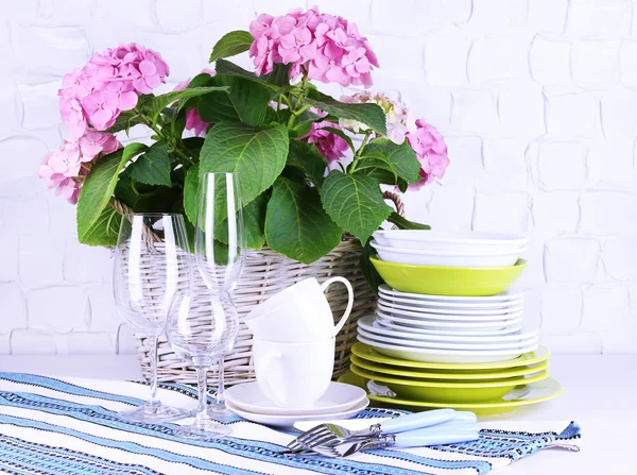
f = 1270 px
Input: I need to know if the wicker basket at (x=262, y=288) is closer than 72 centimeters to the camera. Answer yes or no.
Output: no
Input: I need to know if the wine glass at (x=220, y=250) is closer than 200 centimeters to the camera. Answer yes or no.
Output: yes
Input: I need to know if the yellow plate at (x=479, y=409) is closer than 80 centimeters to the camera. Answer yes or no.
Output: no
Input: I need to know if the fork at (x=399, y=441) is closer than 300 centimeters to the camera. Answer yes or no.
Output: yes
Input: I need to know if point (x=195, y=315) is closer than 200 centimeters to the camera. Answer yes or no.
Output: yes
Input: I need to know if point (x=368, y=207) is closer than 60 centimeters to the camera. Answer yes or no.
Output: no
